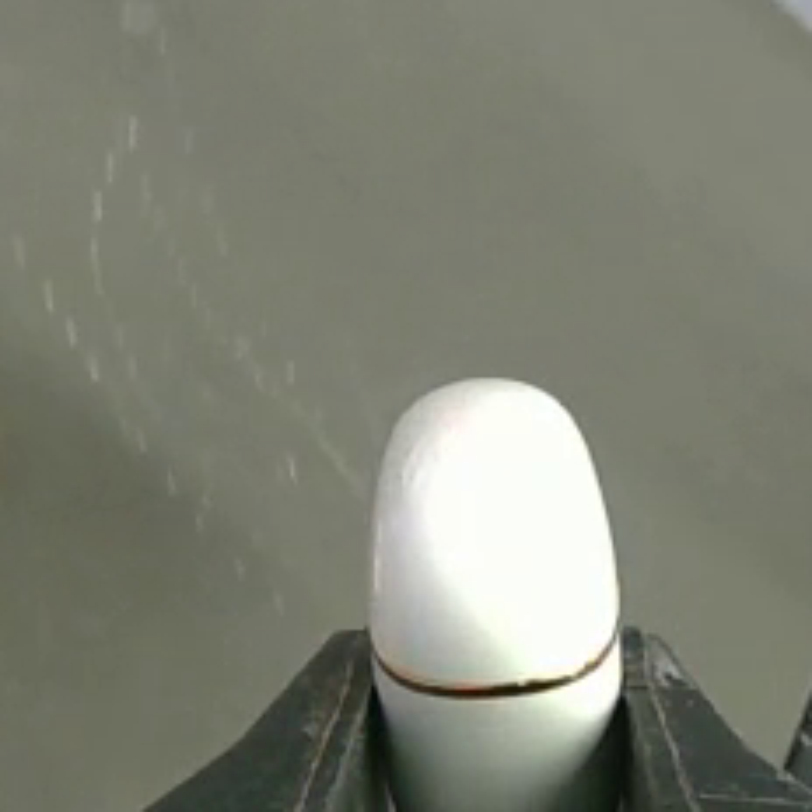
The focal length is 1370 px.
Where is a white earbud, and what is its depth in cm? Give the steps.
Pixel: (495, 628)
Endpoints: (373, 645), (618, 636)
Span in pixels = sqrt((618 - 373)^2 + (645 - 636)^2) = 245 px
Real span ≈ 2.2 cm
Depth = focal length * real span / span in pixels = 1370 * 2.2 / 245 = 12.3 cm
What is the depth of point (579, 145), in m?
0.529
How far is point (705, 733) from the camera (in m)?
0.114
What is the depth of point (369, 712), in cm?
12.2
